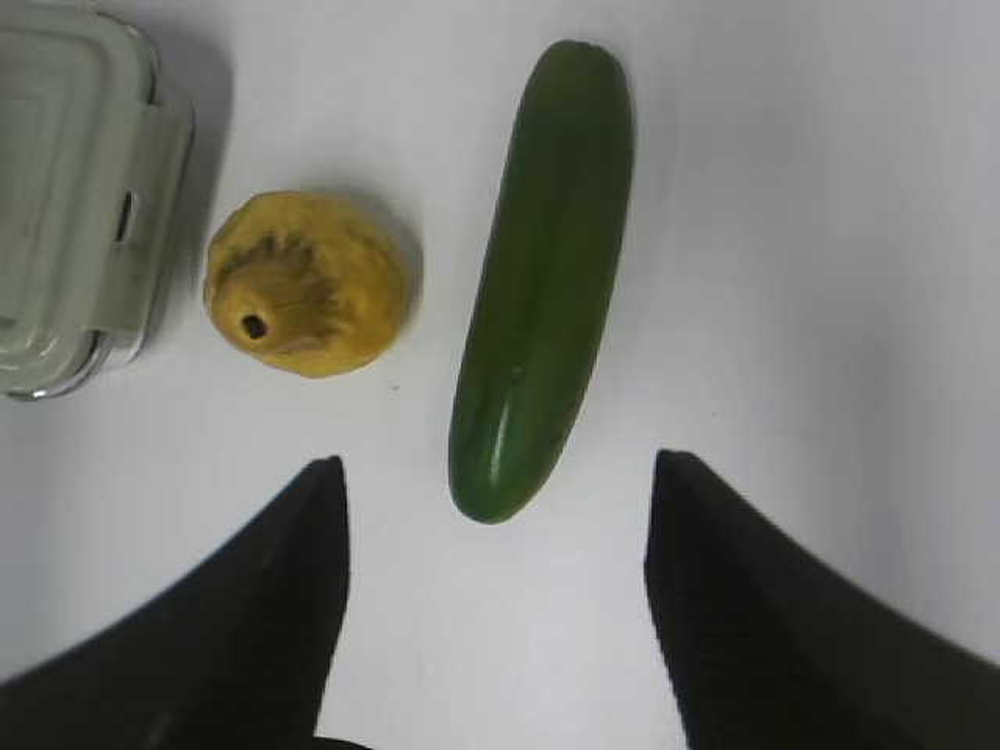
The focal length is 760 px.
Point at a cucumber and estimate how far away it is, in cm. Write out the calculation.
Position in the image: (541, 278)
Opposite edges: (493, 522), (599, 48)
Size in pixels = √((599 - 493)² + (522 - 48)²) = 486 px
Real size ≈ 17.3 cm
Depth = focal length × real size / size in pixels = 760 × 17.3 / 486 = 27.1 cm
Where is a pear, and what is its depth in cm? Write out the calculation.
Position in the image: (308, 282)
Opposite edges: (207, 267), (410, 300)
Size in pixels = √((410 - 207)² + (300 - 267)²) = 206 px
Real size ≈ 7.2 cm
Depth = focal length × real size / size in pixels = 760 × 7.2 / 206 = 26.6 cm
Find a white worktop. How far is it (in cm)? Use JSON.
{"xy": [828, 235], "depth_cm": 28.2}
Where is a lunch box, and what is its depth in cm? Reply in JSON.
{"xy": [72, 196], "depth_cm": 27.5}
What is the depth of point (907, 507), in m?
0.27
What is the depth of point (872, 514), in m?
0.28
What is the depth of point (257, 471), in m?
0.32
